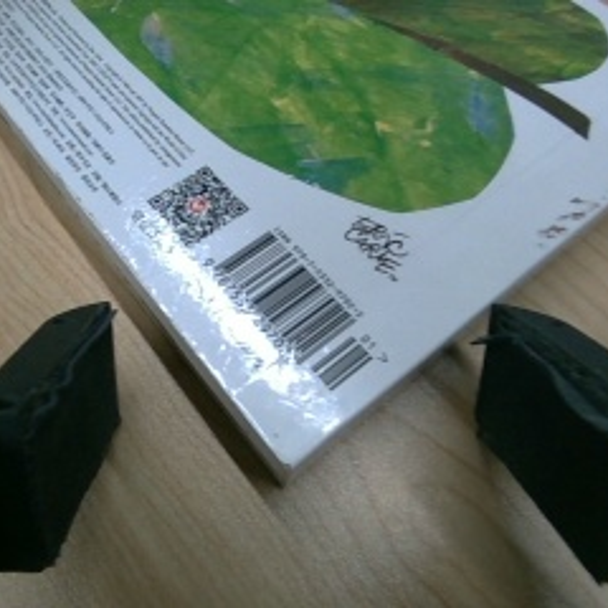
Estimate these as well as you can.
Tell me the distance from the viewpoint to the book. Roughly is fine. 0.12 meters.
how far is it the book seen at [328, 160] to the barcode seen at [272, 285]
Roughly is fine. 0.03 meters.
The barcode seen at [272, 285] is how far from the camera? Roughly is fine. 0.10 meters.
